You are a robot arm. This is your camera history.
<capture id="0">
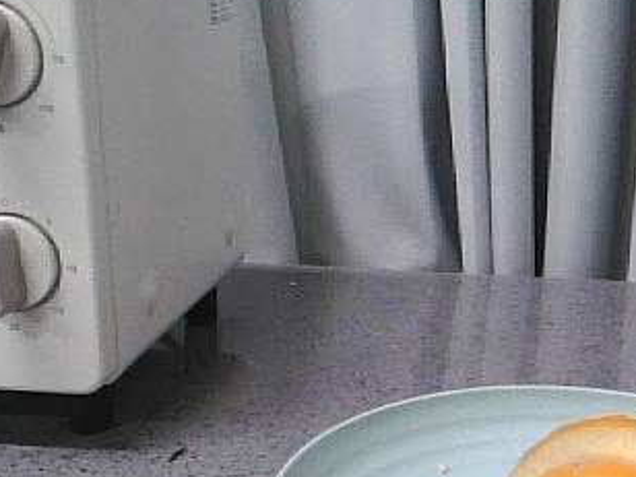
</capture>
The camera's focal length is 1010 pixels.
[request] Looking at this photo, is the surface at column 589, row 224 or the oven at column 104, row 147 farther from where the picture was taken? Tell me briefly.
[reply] That's the surface at column 589, row 224.
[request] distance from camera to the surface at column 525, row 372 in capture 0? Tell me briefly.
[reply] Somewhere near 49.5 cm.
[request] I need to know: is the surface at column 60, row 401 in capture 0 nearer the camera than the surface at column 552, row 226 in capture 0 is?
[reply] Yes.
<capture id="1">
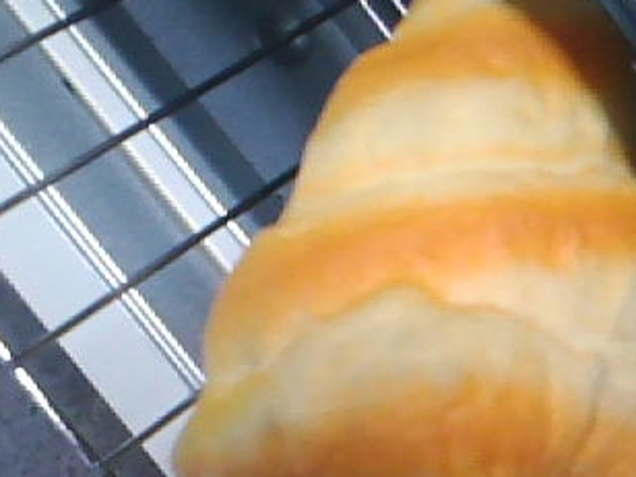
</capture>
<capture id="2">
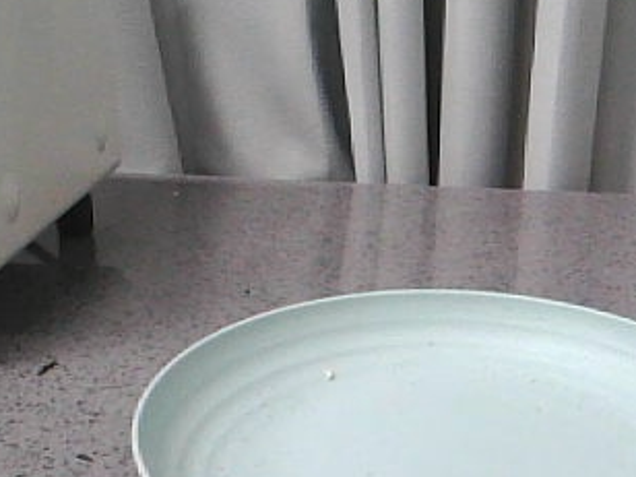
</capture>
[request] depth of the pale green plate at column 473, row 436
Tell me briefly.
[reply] The pale green plate at column 473, row 436 sits about 33.6 cm away.
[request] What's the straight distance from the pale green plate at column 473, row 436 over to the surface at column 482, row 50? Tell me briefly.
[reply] It comes to 37.6 cm.
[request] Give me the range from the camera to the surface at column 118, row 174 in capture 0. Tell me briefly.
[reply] Roughly 40.6 cm.
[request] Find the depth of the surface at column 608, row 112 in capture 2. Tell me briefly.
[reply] Around 68.1 cm.
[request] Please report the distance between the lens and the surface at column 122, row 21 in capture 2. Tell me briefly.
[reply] Approximately 67.4 cm.
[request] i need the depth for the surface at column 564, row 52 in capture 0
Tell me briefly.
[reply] Its depth is about 65.1 cm.
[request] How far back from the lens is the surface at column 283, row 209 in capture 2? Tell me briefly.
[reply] Its depth is about 60.7 cm.
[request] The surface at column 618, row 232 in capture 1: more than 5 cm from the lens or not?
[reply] Yes.
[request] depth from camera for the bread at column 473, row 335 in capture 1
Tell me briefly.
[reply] Close to 10.3 cm.
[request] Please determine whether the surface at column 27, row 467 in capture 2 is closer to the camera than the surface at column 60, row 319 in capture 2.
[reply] Yes.
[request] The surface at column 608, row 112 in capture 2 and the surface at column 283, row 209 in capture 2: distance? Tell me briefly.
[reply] Around 24.0 cm, point to point.
